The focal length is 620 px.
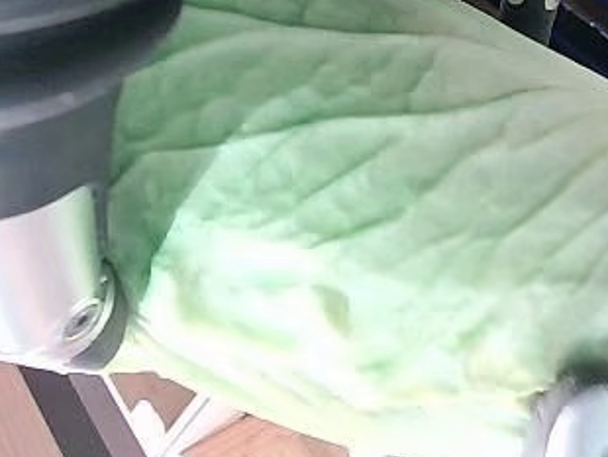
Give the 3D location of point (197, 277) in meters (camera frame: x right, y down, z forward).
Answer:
(-0.016, 0.007, 0.097)

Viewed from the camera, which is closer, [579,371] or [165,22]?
[165,22]

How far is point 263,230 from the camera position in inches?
3.66

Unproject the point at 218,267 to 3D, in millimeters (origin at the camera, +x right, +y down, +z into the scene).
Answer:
(-12, 6, 96)

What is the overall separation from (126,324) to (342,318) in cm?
3.2

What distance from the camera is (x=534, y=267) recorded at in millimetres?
95

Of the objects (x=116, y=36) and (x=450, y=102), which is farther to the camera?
(x=450, y=102)

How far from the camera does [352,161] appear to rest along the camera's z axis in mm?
91

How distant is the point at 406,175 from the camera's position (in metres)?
0.091

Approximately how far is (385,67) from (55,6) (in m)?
0.051

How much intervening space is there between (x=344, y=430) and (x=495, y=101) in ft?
0.213

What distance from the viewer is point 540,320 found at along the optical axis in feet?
0.317

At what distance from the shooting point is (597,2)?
38.3 centimetres

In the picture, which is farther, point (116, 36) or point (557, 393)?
point (557, 393)

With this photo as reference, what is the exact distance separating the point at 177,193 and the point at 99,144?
0.022 meters

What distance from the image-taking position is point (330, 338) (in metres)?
0.097

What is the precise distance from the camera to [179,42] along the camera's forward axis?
89 mm

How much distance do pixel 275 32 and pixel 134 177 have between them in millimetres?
29

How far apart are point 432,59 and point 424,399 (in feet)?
0.185

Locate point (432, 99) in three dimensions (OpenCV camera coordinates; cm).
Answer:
(2.0, -2.0, 9.3)

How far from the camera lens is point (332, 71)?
0.299 ft
